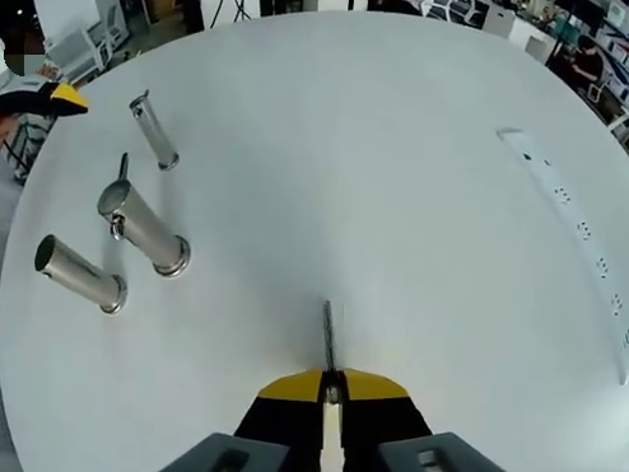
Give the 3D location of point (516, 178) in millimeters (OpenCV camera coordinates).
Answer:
(180, -54, 187)

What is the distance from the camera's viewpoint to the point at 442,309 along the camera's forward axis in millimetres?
134

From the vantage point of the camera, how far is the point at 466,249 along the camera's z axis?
15.2cm

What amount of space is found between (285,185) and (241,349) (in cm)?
10.5

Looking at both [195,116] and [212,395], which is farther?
[195,116]

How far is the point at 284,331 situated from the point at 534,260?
182mm

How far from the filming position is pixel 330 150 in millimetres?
189

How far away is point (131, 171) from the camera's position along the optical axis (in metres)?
0.184

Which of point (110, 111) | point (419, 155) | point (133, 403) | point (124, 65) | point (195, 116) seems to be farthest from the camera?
point (124, 65)

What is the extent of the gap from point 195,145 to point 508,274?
25.2 cm

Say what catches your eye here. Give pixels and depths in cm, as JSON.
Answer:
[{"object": "loose cotter pin", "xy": [327, 328], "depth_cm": 12.9}]

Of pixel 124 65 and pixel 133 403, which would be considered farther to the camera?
pixel 124 65

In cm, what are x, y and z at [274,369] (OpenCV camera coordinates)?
(-2.0, 6.5, 11.9)

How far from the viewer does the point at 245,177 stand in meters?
0.176

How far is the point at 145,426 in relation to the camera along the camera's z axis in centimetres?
9.7

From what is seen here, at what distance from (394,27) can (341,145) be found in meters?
0.394

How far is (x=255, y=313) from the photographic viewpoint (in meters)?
0.133

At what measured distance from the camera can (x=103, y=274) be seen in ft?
0.409
